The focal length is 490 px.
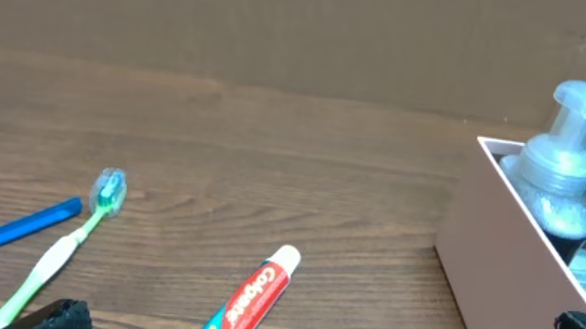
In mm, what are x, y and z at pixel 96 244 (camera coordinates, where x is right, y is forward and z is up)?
(-134, 338, -55)

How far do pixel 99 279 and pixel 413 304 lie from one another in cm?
20.9

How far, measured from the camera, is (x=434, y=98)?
24.05 inches

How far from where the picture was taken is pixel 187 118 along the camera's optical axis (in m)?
0.51

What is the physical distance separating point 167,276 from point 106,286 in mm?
37

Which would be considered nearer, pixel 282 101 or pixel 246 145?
pixel 246 145

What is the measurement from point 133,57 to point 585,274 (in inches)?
20.32

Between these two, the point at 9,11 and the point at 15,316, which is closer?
the point at 15,316

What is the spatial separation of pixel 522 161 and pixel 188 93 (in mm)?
385

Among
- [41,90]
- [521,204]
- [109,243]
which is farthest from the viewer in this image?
[41,90]

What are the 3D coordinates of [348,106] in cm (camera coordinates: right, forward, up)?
(6.9, 59.6, 7.2)

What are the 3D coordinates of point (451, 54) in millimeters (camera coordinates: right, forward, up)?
(193, 578, 135)

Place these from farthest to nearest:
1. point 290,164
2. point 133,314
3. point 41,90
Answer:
1. point 41,90
2. point 290,164
3. point 133,314

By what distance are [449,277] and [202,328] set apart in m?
0.18

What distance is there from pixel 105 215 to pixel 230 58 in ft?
0.93

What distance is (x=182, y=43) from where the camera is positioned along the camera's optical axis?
22.72 inches

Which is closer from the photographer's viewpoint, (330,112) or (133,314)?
(133,314)

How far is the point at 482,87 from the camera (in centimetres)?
60.1

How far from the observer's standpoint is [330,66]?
58.9 centimetres

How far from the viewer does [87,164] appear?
1.361ft

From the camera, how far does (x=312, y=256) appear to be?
14.12 inches

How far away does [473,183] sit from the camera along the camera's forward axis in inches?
12.91

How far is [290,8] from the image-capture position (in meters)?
0.55
